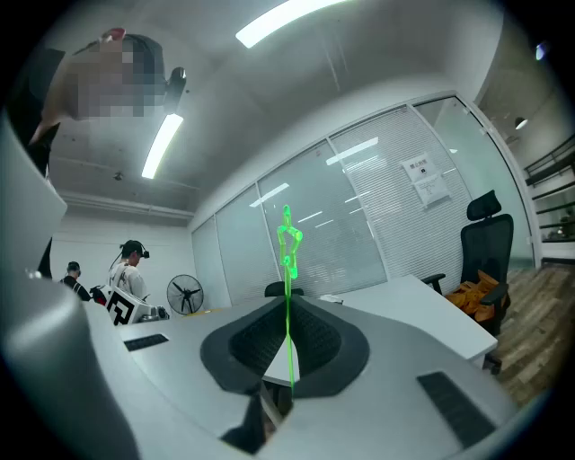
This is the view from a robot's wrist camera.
Can you estimate how far the standing fan at column 186, row 296 is from the surface at column 406, row 175? Tell me briefly.
Approximately 11.8 feet.
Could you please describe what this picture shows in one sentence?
A fisheye view of a bright office with glass partitions, a white table, a black office chair, a fan and a few people, with a bright green figure-like shape on a thin line in the middle.
Can you tell how much farther the camera is from the standing fan at column 186, row 296 than from the surface at column 339, row 288? Answer in a sentence.
The gap is 2.7 feet.
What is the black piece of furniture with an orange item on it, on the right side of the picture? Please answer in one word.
Chair
Which is closer to where the photo was taken from, the surface at column 406, row 175 or the surface at column 354, row 139? Answer in a sentence.
The surface at column 406, row 175 is nearer the lens.
Give me the range from the camera to the surface at column 279, row 195. Answer in a sentence.
Its depth is about 5.3 feet.
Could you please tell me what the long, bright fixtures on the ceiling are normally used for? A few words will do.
Lighting the room
